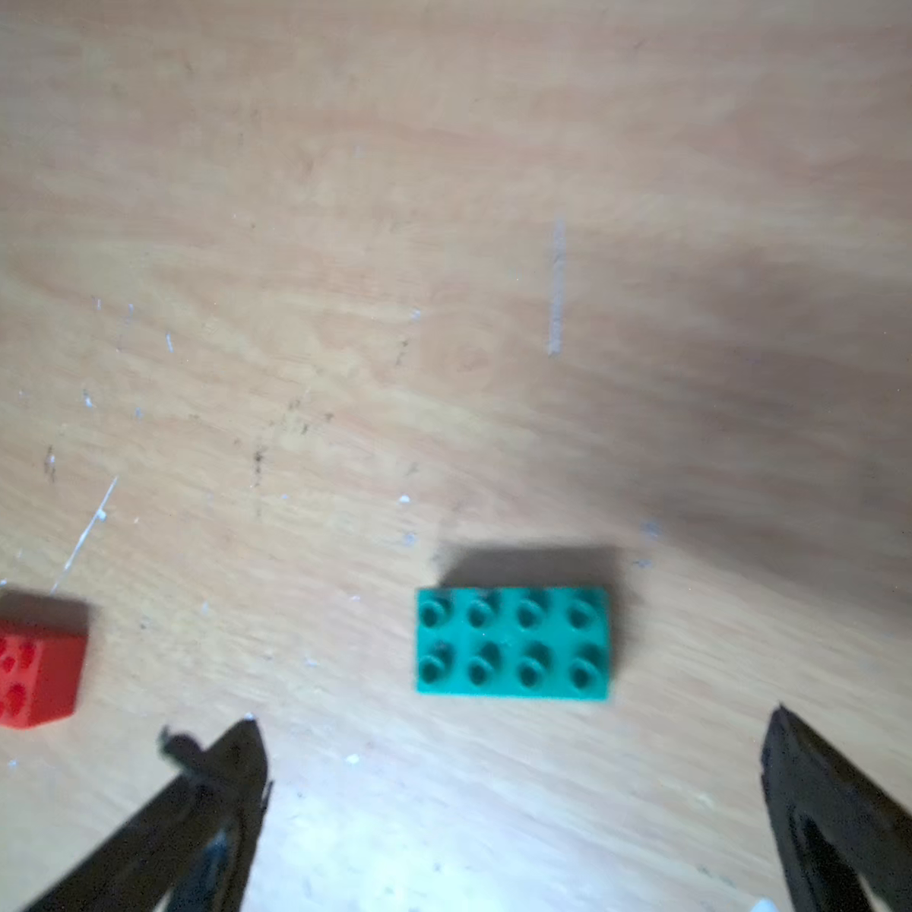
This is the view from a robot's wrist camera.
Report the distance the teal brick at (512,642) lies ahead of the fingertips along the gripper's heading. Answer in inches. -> 2.2 inches
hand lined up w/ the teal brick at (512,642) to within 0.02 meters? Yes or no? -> No
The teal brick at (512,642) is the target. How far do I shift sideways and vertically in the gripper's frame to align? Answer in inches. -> Right by 0.1 inches, then down by 1.3 inches
